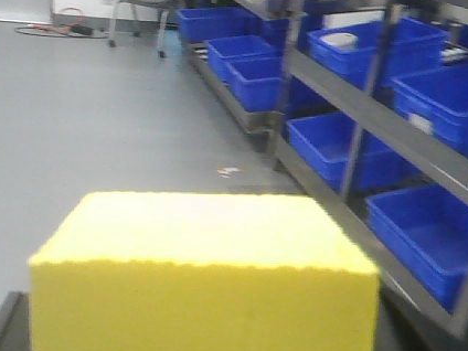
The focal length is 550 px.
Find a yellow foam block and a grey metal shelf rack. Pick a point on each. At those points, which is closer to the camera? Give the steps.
Yellow foam block: pixel (206, 329), depth ≈ 7.8 cm
Grey metal shelf rack: pixel (374, 74), depth ≈ 169.8 cm
Comparison: 7.8 < 169.8
Answer: yellow foam block
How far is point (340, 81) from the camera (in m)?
1.866
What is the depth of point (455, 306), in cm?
143.0
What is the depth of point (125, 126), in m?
2.676
